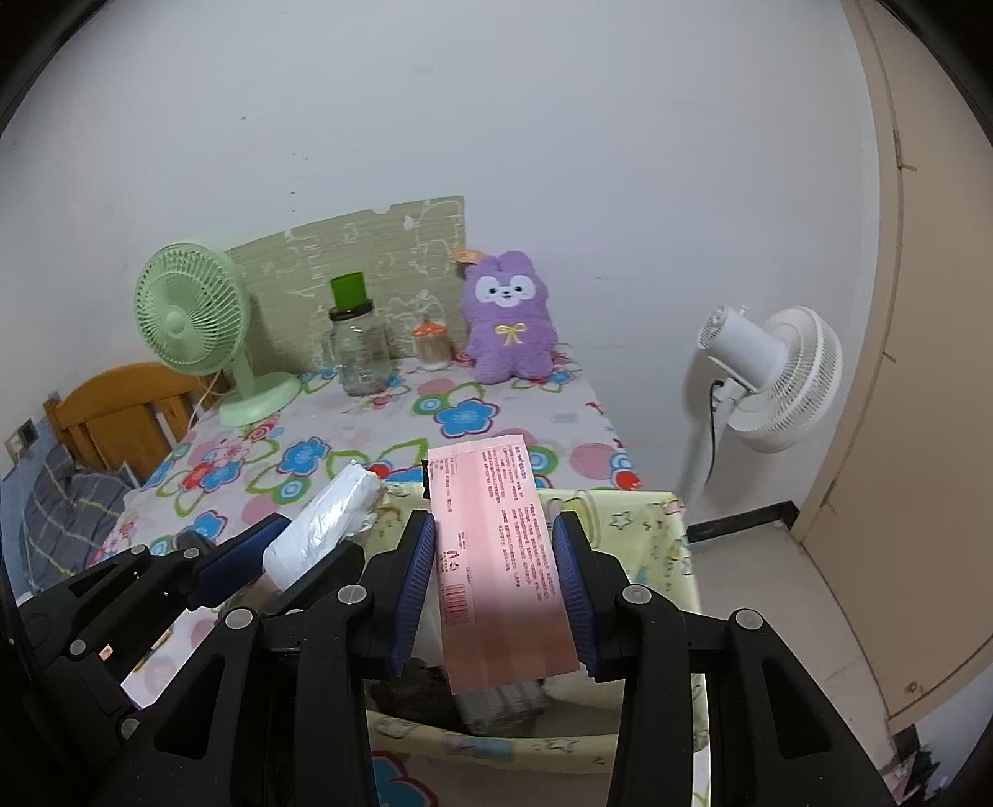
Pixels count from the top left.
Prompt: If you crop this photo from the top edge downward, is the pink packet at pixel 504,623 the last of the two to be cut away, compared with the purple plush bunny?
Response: yes

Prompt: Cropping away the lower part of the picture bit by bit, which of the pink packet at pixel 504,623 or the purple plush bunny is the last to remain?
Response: the purple plush bunny

